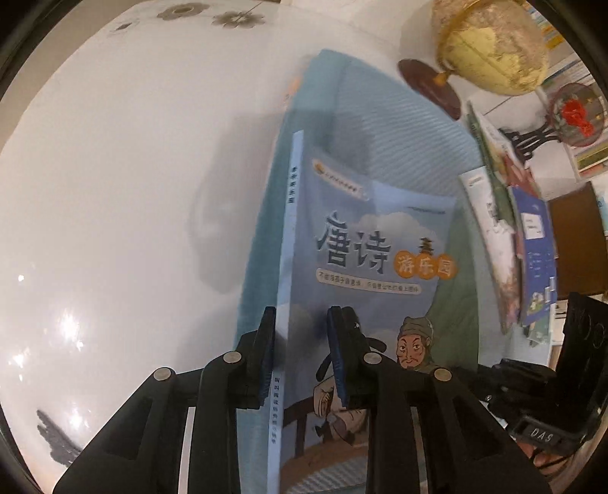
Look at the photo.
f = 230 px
**Which is farther from the spot the photo was taken from, point column 113, row 209 or point column 235, row 140?
A) point column 235, row 140
B) point column 113, row 209**
A

**What's the camera's distance to point column 401, row 189?
A) 35.2 centimeters
B) 18.3 centimeters**
B

**How much farther than point column 170, row 297 is point column 274, row 140 from the camera?
A) 3.9 centimeters
B) 0.8 centimeters
C) 1.8 centimeters**
A

**Distance between point column 235, row 140 and point column 154, row 238 please
A) 17.8 centimeters
B) 4.8 centimeters
C) 2.5 centimeters
D) 9.2 centimeters**
D

**How much is the distance from point column 170, row 297 to point column 274, row 140?
A) 24.2 centimeters
B) 13.4 centimeters**
B

